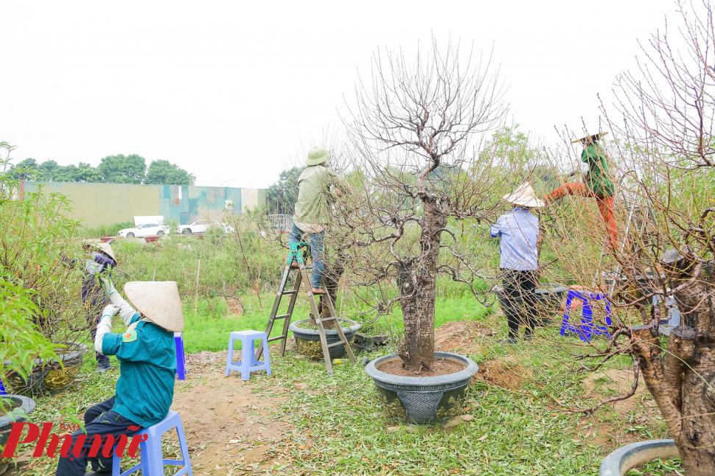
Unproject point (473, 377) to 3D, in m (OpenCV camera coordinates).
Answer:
(1.08, 1.30, 4.27)

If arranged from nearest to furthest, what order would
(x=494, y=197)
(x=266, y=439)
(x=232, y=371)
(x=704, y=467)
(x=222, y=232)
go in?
(x=704, y=467) < (x=266, y=439) < (x=494, y=197) < (x=232, y=371) < (x=222, y=232)

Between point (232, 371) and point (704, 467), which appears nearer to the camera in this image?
point (704, 467)

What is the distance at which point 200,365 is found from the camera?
545 cm

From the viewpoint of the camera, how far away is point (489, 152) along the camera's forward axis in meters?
4.12

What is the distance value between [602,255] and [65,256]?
4.21m

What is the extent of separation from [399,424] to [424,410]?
251 millimetres

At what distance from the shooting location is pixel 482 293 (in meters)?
4.22

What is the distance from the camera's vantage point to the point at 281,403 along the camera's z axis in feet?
13.7

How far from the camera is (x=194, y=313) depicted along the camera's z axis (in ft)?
26.1

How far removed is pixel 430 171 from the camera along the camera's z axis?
378cm

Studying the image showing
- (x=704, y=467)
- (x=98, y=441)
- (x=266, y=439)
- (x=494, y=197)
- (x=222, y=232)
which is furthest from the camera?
(x=222, y=232)

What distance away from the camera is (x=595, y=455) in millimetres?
2917

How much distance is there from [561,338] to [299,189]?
123 inches

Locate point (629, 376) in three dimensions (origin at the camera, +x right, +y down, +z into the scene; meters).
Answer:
(2.22, 1.14, 3.75)

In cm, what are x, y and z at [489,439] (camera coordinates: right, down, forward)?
(94, 144, 326)

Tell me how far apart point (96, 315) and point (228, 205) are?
23.8 ft

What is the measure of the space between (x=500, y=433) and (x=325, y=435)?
4.25ft

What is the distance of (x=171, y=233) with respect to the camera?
1194cm

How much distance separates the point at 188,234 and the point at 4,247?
32.2 feet

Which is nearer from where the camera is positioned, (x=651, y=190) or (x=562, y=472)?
(x=651, y=190)

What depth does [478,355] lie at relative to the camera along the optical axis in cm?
474

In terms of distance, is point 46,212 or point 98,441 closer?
point 98,441
